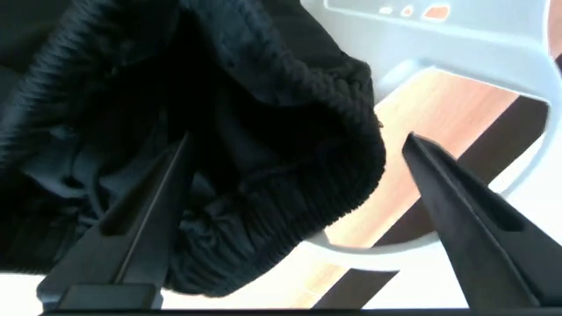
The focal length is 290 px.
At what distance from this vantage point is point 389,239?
57.9cm

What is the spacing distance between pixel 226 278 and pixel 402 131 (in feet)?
1.491

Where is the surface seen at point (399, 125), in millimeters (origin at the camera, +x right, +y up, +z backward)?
(211, 56, -495)

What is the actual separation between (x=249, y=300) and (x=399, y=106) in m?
0.494

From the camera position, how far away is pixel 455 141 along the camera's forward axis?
523 millimetres

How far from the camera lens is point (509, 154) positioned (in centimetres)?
47.3

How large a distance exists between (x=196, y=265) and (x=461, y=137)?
0.549 meters

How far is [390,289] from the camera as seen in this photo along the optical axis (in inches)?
20.35

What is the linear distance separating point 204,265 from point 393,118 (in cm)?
44.2

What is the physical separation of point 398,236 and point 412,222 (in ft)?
0.130

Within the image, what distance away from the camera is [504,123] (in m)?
0.502

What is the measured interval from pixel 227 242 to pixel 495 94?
22.43 inches

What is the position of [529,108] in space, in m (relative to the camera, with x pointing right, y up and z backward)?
(0.431, 0.086, -0.483)

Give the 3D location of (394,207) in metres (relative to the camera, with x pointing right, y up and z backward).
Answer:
(0.231, -0.099, -0.565)

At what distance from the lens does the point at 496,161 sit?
0.486 m

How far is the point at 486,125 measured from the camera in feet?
1.702

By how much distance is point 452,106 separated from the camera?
0.496m

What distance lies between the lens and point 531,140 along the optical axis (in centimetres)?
46.0
